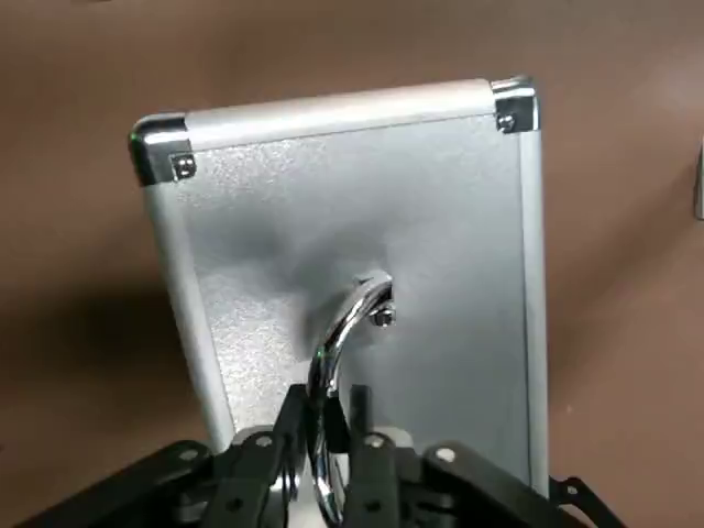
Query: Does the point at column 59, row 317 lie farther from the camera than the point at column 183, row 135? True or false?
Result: true
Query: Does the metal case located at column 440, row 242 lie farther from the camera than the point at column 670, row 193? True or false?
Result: false
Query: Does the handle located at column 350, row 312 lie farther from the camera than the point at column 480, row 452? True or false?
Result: false
